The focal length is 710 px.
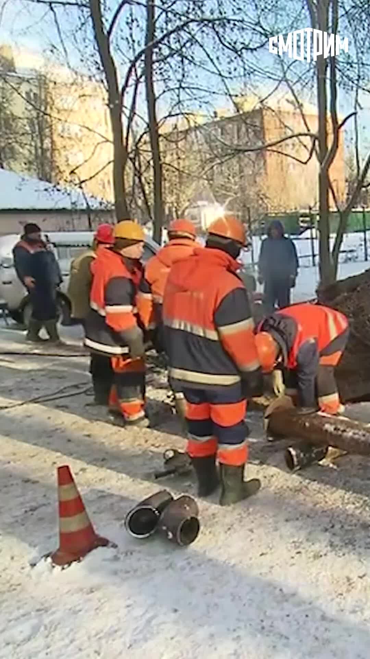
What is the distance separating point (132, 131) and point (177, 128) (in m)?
1.55

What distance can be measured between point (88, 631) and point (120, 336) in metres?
3.09

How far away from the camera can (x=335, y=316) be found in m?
4.68

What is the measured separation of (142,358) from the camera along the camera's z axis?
594 centimetres

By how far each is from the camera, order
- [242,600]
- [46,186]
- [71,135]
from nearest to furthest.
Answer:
[242,600], [71,135], [46,186]

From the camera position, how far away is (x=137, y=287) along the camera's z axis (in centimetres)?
580

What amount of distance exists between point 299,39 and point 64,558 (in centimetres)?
1081

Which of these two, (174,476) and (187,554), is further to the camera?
(174,476)

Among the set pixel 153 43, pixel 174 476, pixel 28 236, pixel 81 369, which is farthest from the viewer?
pixel 153 43

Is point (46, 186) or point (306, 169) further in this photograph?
point (46, 186)

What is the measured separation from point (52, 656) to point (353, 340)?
4077 mm

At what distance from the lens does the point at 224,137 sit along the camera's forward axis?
15.6 metres

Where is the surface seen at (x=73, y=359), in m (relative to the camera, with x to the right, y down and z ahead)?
(-1.46, 0.39, 9.35)

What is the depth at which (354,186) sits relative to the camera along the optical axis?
14258 millimetres

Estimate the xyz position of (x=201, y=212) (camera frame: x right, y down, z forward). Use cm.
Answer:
(16, -111, 678)

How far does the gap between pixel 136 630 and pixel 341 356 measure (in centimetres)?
323

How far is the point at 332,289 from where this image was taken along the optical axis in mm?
6871

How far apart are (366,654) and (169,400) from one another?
13.7ft

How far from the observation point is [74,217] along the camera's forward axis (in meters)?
29.1

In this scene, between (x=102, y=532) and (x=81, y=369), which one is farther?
(x=81, y=369)

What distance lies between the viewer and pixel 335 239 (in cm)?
1375

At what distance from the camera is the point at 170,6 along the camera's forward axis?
13477 mm

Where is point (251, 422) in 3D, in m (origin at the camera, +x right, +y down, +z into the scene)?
(0.54, 0.75, 5.80)
